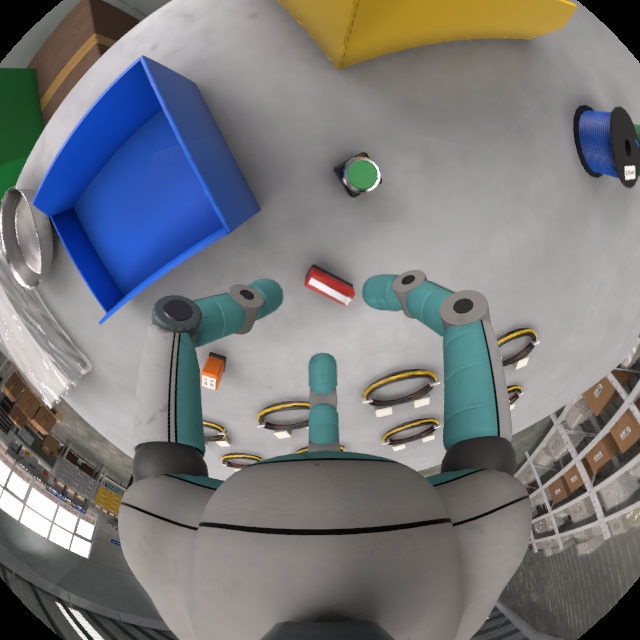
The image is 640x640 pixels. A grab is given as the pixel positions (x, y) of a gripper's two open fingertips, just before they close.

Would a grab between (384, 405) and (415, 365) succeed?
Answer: No

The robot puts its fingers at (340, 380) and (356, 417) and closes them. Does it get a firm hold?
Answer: No

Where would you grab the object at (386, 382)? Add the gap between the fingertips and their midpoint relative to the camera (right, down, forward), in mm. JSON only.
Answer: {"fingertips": [[401, 367], [412, 405]], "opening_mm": 89, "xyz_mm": [119, 92, 313]}

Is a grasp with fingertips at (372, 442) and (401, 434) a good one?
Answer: Yes

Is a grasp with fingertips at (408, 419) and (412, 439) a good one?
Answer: Yes

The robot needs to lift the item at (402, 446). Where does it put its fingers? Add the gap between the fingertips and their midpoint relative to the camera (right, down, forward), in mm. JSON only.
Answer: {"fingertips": [[390, 448], [404, 433]], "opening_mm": 57, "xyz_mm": [141, 221, 399]}

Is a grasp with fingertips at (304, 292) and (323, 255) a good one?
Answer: Yes

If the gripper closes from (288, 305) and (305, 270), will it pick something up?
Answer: No

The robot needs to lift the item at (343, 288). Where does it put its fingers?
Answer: [[319, 298], [340, 265]]

